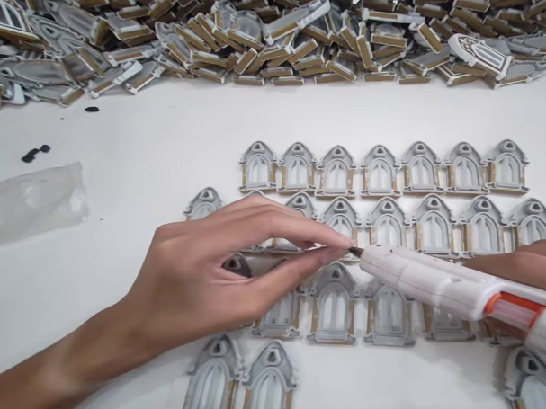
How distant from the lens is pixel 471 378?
0.15 m

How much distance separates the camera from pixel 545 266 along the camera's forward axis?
101 mm

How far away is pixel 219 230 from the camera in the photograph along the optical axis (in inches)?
5.68

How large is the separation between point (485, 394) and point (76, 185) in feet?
1.37

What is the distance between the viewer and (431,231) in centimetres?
21.0

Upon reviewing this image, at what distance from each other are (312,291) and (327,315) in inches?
1.01

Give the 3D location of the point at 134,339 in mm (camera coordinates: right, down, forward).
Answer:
(-72, 98, 164)

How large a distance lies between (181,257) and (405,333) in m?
0.16

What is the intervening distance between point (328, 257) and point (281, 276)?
1.25 inches

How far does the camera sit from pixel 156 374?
21.1cm

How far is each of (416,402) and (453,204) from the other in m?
0.20

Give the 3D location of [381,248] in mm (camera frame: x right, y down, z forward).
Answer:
(63, 34, 151)

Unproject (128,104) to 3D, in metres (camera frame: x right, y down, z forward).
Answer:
(-0.157, -0.151, 0.398)

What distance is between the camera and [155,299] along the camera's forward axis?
151 millimetres

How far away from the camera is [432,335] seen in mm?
164

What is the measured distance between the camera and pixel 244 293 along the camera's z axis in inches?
6.23

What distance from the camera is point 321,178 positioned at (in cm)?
26.6

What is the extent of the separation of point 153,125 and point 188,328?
11.83 inches
